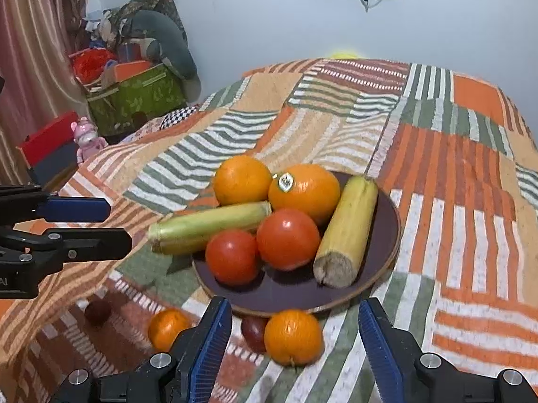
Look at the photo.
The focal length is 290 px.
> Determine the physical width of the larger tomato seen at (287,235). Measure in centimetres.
It's about 4.8 centimetres across.
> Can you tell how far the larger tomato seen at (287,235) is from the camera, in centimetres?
Estimated at 21.7 centimetres.
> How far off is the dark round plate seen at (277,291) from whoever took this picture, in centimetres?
Its depth is about 22.9 centimetres.
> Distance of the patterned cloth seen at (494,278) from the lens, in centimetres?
About 20.7 centimetres.
